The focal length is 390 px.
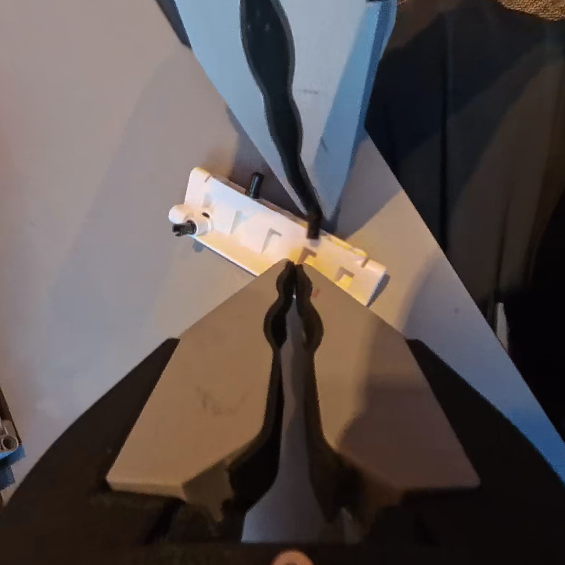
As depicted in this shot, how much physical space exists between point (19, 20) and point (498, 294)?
30.3cm

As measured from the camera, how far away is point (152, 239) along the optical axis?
17.5cm

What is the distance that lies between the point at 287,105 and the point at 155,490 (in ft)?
0.375

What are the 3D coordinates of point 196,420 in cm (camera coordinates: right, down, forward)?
(-1.6, 2.7, 7.4)

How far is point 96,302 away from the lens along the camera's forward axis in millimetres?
174

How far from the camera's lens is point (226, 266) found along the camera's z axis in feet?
0.540

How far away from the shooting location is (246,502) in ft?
0.237

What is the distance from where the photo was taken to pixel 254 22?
11.5 centimetres

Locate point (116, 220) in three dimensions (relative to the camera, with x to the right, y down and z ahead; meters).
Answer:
(-0.074, -0.028, 0.181)

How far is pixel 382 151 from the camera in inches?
10.42

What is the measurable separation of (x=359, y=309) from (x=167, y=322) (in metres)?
0.091

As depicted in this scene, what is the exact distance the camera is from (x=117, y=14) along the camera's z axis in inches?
8.18

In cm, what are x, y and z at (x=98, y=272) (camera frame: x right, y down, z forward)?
(-8.1, -0.4, 17.7)

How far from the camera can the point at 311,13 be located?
0.331 feet

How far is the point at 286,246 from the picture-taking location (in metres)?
0.154
